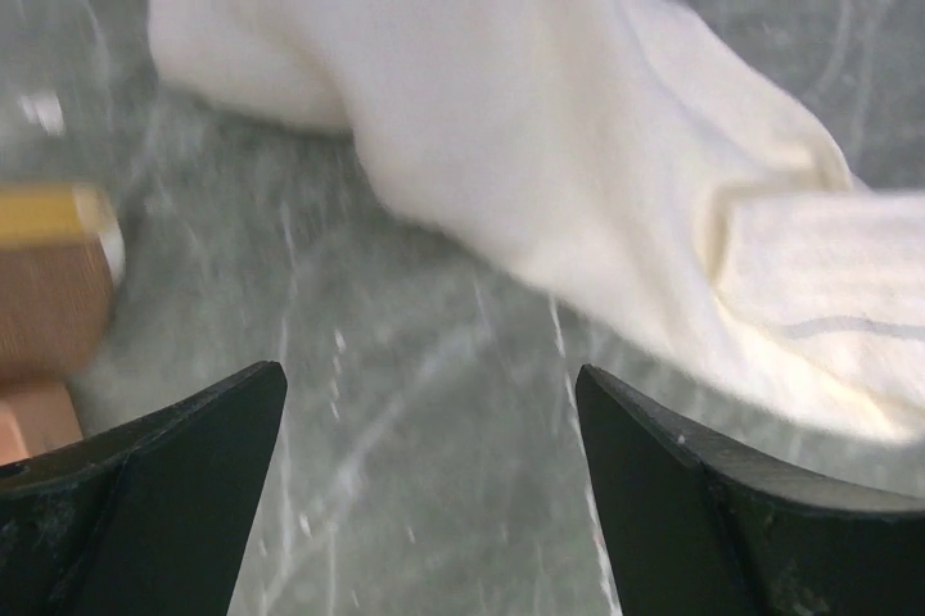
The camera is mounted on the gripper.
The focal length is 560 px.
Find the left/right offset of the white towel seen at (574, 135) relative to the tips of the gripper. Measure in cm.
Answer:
5.7 centimetres to the right.
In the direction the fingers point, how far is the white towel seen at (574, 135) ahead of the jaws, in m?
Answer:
About 0.124 metres.
